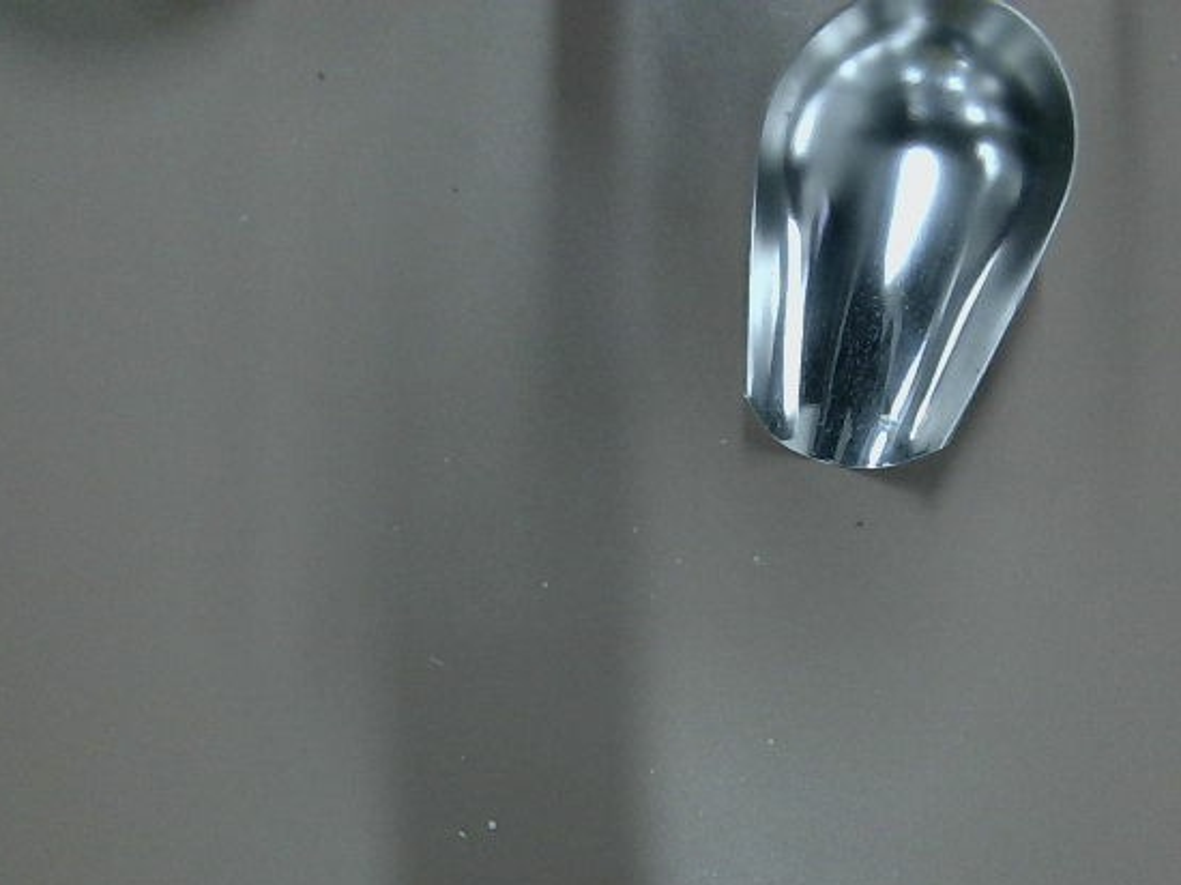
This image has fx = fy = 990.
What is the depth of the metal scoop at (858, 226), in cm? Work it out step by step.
Actual size: about 9.2 cm
Edges: (755, 215), (1043, 247)
Size in the image = sqrt((1043 - 755)^2 + (247 - 215)^2) = 290 px
Depth = focal length * actual size / size in the image = 990 * 9.2 / 290 = 31.4 cm
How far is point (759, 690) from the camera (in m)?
0.35
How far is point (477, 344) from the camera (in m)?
0.35
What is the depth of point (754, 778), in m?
0.35
